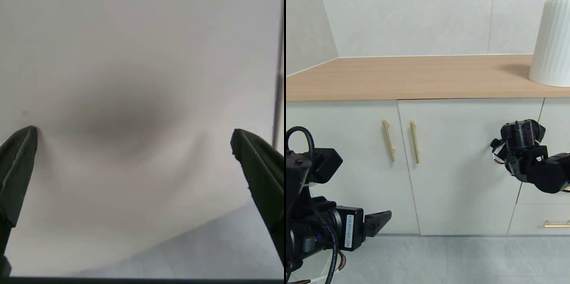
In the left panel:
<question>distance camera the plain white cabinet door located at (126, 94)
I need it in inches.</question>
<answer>Around 4.9 in.</answer>
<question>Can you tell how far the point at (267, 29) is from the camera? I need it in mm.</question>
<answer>It's 121 mm away.</answer>
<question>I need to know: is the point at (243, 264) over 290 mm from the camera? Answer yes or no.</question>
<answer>yes</answer>
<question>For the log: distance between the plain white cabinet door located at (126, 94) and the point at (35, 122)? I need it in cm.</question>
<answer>Roughly 4.6 cm in a straight line.</answer>
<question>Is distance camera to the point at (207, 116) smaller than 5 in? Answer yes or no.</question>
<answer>no</answer>
